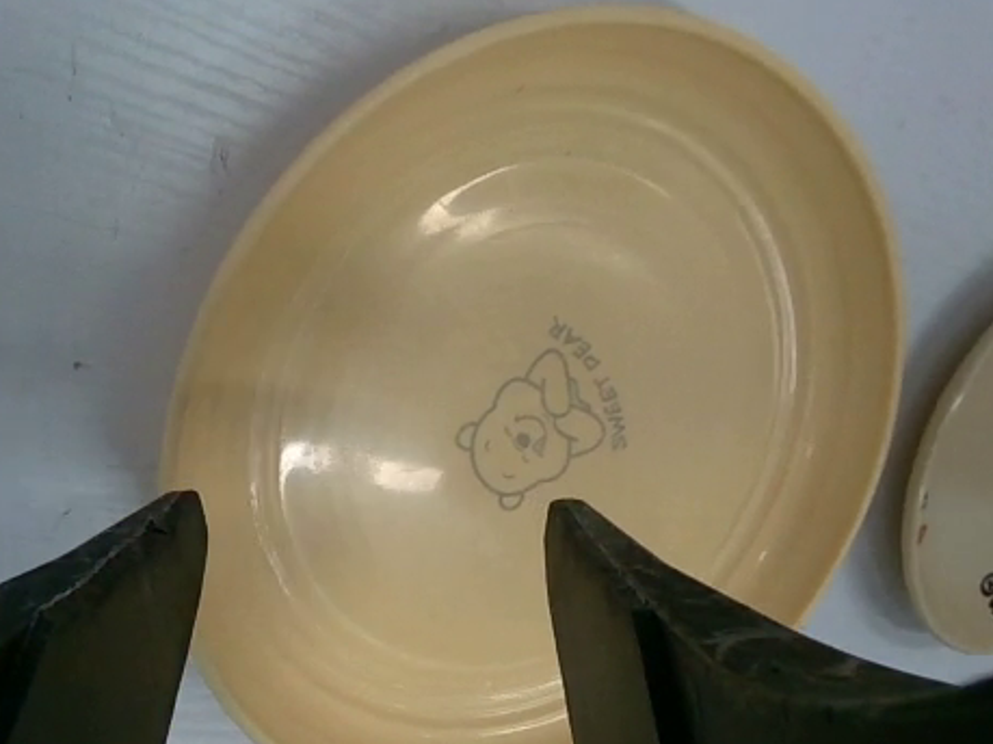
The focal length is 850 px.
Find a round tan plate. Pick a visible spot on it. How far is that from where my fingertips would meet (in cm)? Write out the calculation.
Where the fingertips would meet: at (370, 517), depth ≈ 14.9 cm
Round tan plate: at (583, 260), depth ≈ 20.9 cm
Forward = object depth - fingertip depth = 20.9 - 14.9 = 6.0 cm
Right of the fingertips ≈ 5.0 cm
Down from the fingertips ≈ -5.6 cm
Straight-line distance = sqrt(forward^2 + right^2 + down^2) = sqrt(6.0^2 + 5.0^2 + (-5.6)^2) = 9.6 cm
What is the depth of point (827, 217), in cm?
22.6
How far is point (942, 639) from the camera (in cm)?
29.8
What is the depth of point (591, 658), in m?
0.113
